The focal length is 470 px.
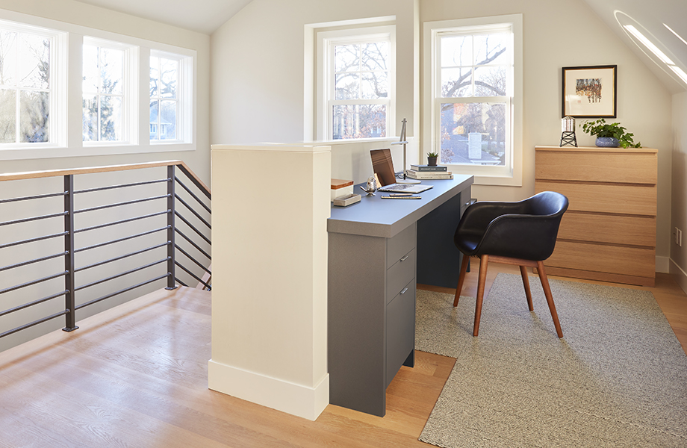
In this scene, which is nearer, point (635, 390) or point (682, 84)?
point (635, 390)

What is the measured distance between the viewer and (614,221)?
367cm

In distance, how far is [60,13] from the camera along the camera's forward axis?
3.90 m

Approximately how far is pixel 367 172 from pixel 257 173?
1.35 meters

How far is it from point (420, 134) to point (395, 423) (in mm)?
3394

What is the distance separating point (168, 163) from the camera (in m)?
3.18

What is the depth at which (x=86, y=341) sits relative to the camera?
2.48m

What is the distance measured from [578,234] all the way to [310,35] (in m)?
3.27

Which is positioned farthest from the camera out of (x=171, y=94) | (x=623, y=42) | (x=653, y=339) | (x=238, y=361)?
(x=171, y=94)

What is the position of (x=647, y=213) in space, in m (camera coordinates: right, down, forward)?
(2.30, -0.08, 3.57)

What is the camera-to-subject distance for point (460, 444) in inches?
65.3

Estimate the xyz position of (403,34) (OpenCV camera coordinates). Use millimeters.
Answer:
(563, -1774, 4426)

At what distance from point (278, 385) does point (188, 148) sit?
12.9ft

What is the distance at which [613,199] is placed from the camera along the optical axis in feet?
12.0

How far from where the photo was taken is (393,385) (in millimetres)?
2092

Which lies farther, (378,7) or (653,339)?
(378,7)

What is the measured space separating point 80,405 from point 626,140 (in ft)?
13.1

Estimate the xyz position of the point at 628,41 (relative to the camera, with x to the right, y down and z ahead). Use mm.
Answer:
(2215, -1420, 3672)

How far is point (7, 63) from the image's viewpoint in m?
3.73

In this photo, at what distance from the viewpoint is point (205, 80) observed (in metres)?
5.40

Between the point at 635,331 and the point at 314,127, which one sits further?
the point at 314,127

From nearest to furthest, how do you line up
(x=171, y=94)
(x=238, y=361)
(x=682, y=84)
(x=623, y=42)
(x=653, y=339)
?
(x=238, y=361) < (x=653, y=339) < (x=682, y=84) < (x=623, y=42) < (x=171, y=94)

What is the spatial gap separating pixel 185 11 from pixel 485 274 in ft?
13.2
